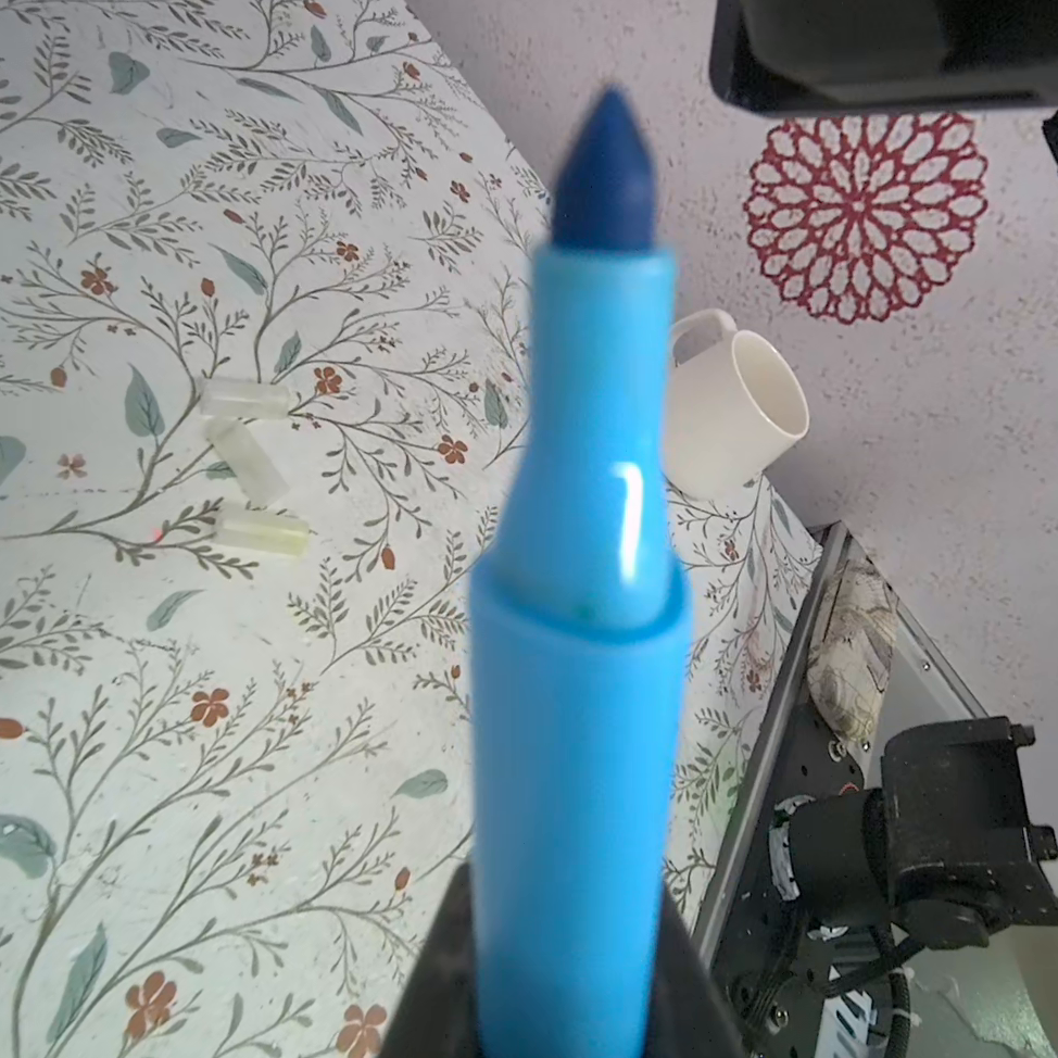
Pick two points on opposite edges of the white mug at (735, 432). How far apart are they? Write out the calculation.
Actual size ≈ 10.6 cm
Edge pixels: (732, 489), (742, 330)
Size in the image = sqrt((742 - 732)^2 + (489 - 330)^2) = 159 px
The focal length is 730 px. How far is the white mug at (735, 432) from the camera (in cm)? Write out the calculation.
Depth = focal length * actual size / size in the image = 730 * 10.6 / 159 = 48.7 cm
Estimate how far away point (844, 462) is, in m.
0.646
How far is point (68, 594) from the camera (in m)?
0.257
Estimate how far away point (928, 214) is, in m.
0.536
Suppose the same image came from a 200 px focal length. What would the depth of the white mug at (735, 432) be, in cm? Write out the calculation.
Depth = focal length * actual size / size in the image = 200 * 10.6 / 159 = 13.3 cm
